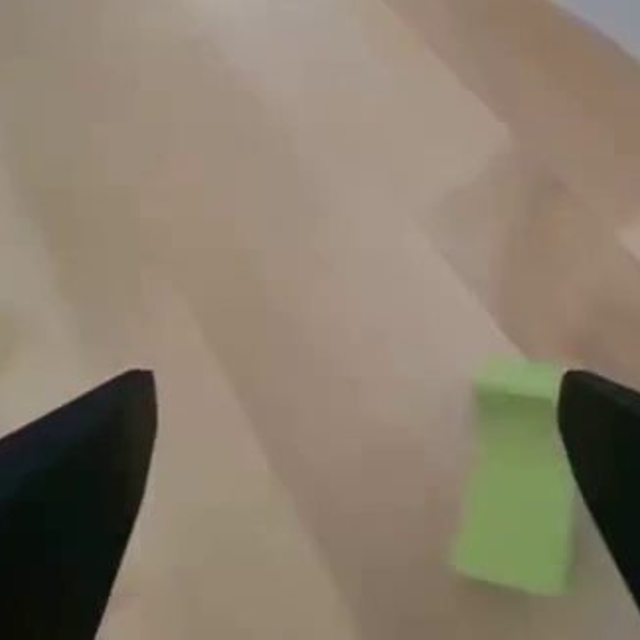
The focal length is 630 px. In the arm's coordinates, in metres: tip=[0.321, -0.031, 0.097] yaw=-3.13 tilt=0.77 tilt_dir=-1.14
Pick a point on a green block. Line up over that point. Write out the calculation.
Green block: at (516, 498)
Spot straight below the gripper: (450, 439)
Gap right in the image ≈ 0.019 m
Gap up in the image ≈ -0.018 m
Image right, in the arm's axes = (cos(yaw), sin(yaw)) = (cos(-3.13), sin(-3.13)) = (-1.000, -0.012)
Image up, in the arm's axes = (-sin(yaw), cos(yaw)) = (0.012, -1.000)
Move = gap right × image right + gap up × image up = 0.019 × (-1.000, -0.012) + (-0.018) × (0.012, -1.000) = (-0.019, 0.018) m
Target = tip + move = (0.321, -0.031) + (-0.019, 0.018) = (0.302, -0.013) m
Length of the move = √((-0.019)² + 0.018²) = 0.026 m
Lined up before moving (within 0.02 m)? 0.026 ≥ 0.02, so no
